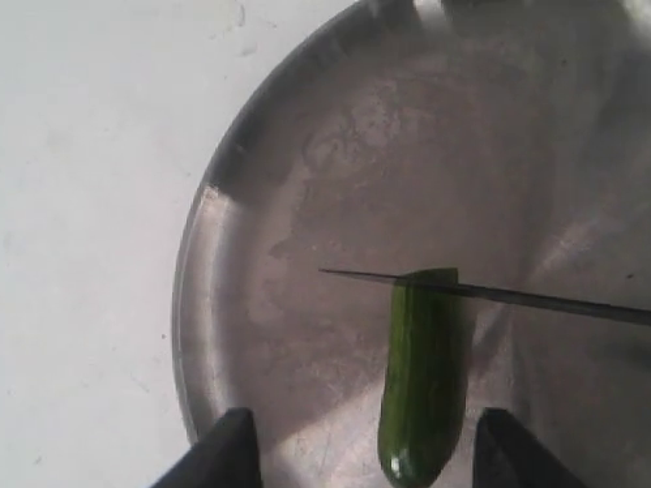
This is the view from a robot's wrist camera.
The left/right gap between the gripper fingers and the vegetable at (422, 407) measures 1.9 cm to the right.
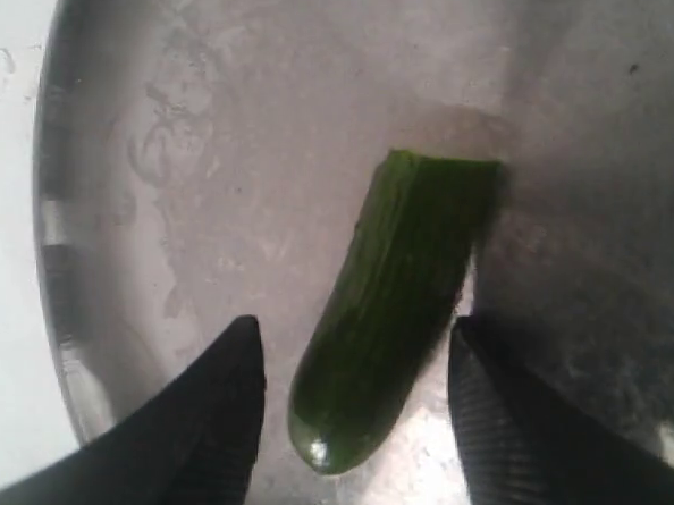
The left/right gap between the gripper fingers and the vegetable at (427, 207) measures 1.4 cm to the right.
